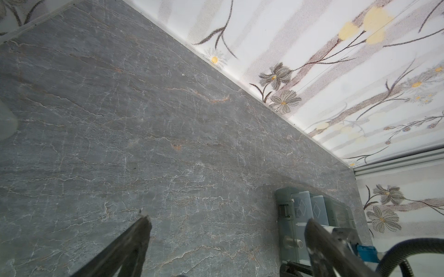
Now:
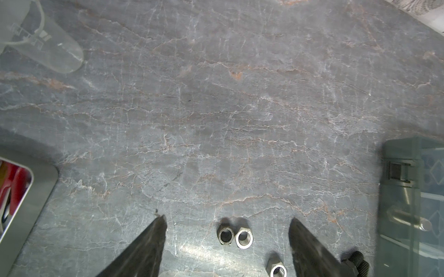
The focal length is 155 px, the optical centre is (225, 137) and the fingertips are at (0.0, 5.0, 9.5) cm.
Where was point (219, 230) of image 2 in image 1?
out of view
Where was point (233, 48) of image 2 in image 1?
[174, 127]
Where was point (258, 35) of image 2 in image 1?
[193, 119]
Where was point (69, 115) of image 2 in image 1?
out of view
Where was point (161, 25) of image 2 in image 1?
[113, 105]
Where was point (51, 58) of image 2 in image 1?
out of view
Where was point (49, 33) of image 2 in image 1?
out of view
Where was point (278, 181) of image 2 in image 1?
[210, 232]
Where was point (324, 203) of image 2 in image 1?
[244, 244]
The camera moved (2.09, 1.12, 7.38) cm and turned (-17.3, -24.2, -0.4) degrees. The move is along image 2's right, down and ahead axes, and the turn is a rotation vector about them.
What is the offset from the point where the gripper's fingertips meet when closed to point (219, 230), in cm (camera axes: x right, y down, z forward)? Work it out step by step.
In image 1: out of view, so can't triangulate
Estimated depth ≈ 20.0 cm
Right of the camera ≈ -0.8 cm
Down from the camera ≈ 11.3 cm
From the fingertips = (right, down, depth) - fingertips = (-0.8, 11.3, 20.0) - (0.0, 5.0, 9.5) = (-0.8, 6.3, 10.5) cm
Between the fingers? no
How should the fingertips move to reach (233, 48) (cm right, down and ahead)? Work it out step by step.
In image 1: (174, 127)
Lens distortion: small, but non-square pixels can throw off triangulation
Estimated depth ≈ 23.6 cm
Right of the camera ≈ 1.2 cm
Down from the camera ≈ -12.6 cm
From the fingertips = (right, down, depth) - fingertips = (1.2, -12.6, 23.6) - (0.0, 5.0, 9.5) = (1.2, -17.6, 14.1) cm
Between the fingers? no
